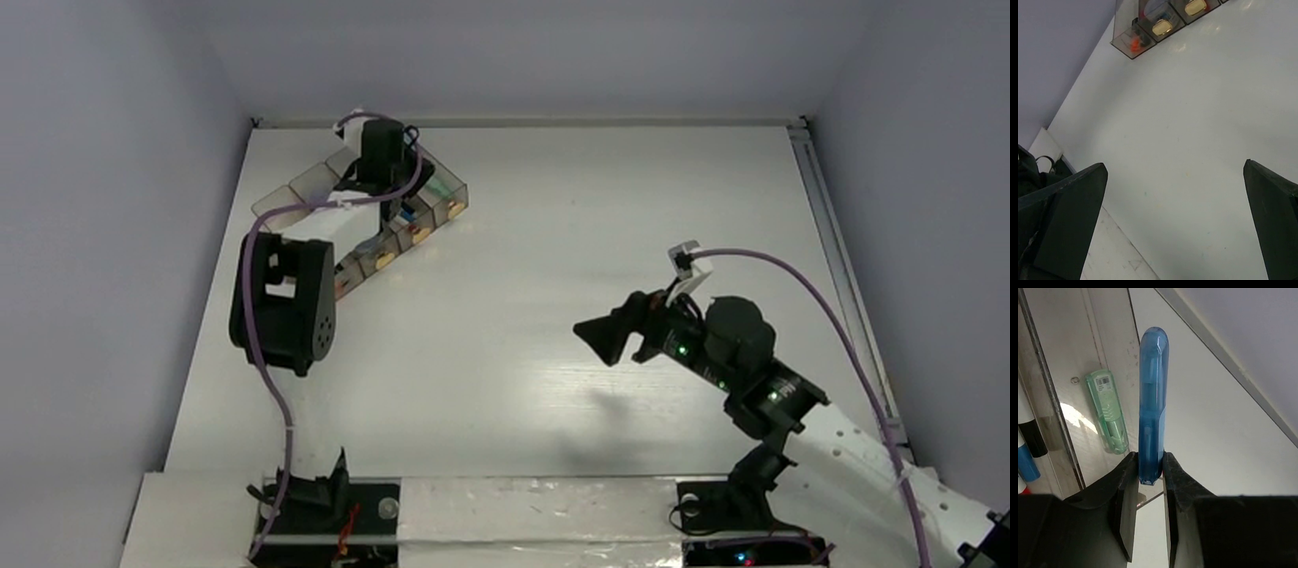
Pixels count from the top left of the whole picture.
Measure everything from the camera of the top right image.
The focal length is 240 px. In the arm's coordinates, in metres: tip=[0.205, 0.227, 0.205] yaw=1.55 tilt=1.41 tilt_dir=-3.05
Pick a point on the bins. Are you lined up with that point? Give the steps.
Bins: pixel (1161, 25)
Going straight down, the gripper lands at: (1267, 213)
Gap right in the picture ≈ -0.123 m
Gap up in the picture ≈ 0.359 m
Picture right, in the arm's axes = (cos(yaw), sin(yaw)) = (cos(1.55), sin(1.55)) = (0.021, 1.000)
Picture up, in the arm's axes = (-sin(yaw), cos(yaw)) = (-1.000, 0.021)
Move = gap right × picture right + gap up × picture up = -0.123 × (0.021, 1.000) + 0.359 × (-1.000, 0.021) = (-0.362, -0.115) m
New position = tip + move = (0.205, 0.227) + (-0.362, -0.115) = (-0.157, 0.112) m
Length of the move = √((-0.362)² + (-0.115)²) = 0.380 m
Lined up (within 0.02 m)? 0.380 ≥ 0.02, so no
